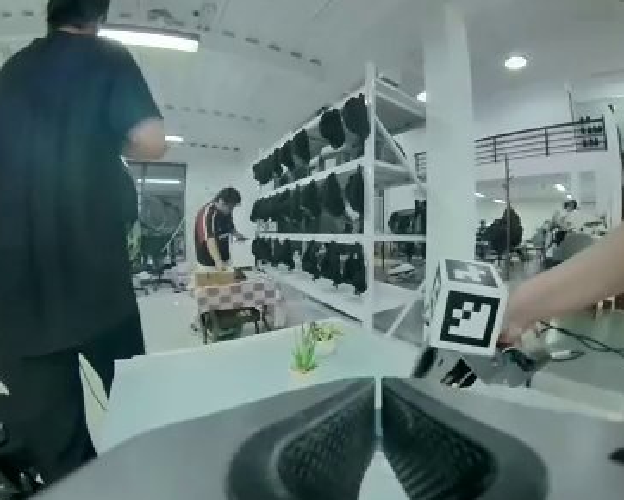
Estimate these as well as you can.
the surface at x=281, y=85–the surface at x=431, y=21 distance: 7.2 ft
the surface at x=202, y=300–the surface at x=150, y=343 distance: 3.9 ft
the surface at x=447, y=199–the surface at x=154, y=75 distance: 11.7 ft
